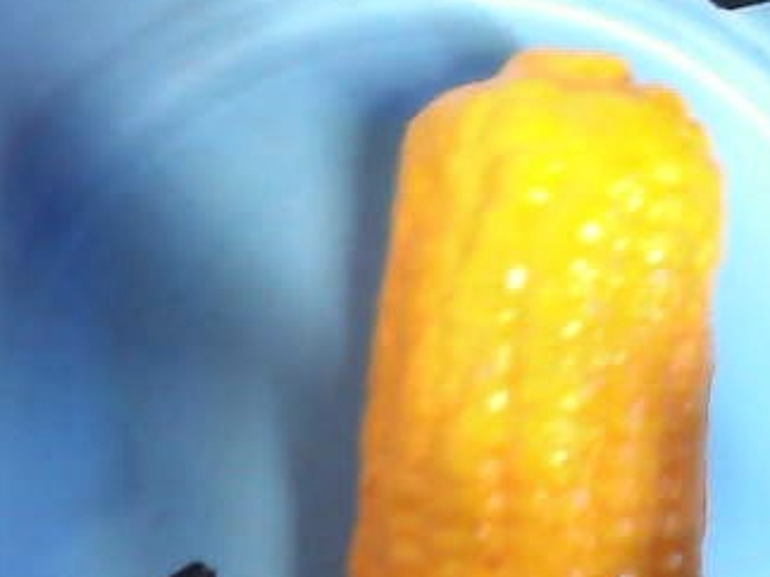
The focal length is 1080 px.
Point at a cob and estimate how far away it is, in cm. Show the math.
Pixel: (528, 520)
Endpoints: (360, 469), (705, 485)
Apparent size = √((705 − 360)² + (485 − 469)²) = 345 px
Real size ≈ 5.3 cm
Depth = focal length × real size / apparent size = 1080 × 5.3 / 345 = 16.6 cm
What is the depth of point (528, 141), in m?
0.16
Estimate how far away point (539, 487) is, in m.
0.15
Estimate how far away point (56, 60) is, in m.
0.16
